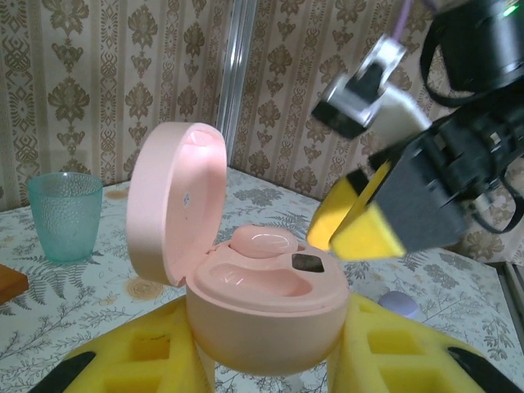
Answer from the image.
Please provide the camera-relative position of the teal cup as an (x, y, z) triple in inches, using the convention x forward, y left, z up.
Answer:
[13.5, 8.6, -0.1]
